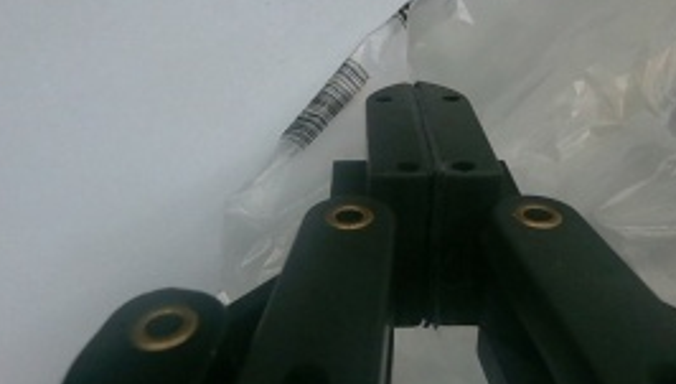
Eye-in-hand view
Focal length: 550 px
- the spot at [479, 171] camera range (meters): 0.08
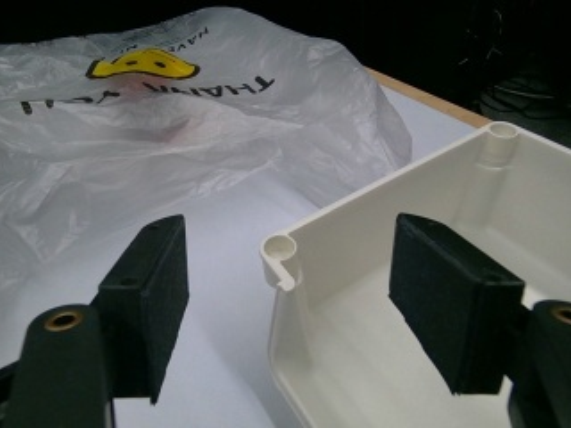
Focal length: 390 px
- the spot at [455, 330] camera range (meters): 0.08
